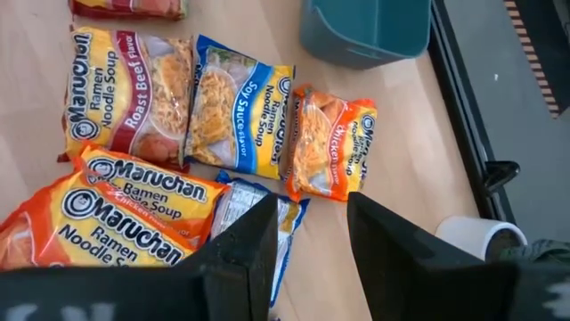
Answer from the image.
Input: What is the distance between the camera and pixel (134, 202)?
A) 13.0 cm
B) 22.7 cm
C) 4.3 cm
D) 7.5 cm
Output: B)
Input: Find the depth of pixel (424, 103).
A) 43.2 cm
B) 24.3 cm
C) 13.7 cm
D) 76.8 cm
Output: A)
Input: From where this photo was taken, how far away is pixel (539, 43)?
A) 1074.4 cm
B) 193.2 cm
C) 606.5 cm
D) 342.3 cm
Output: B)
